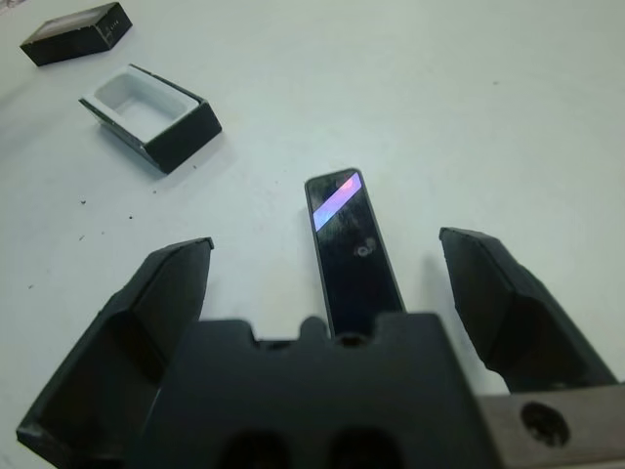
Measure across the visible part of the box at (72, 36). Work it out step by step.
Physical span ≈ 12.2 cm
Edges: (22, 50), (129, 21)
Apparent span = √((129 - 22)² + (50 - 21)²) = 111 px
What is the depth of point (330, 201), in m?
0.127
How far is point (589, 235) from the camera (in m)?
0.116
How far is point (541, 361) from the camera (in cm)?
6.7
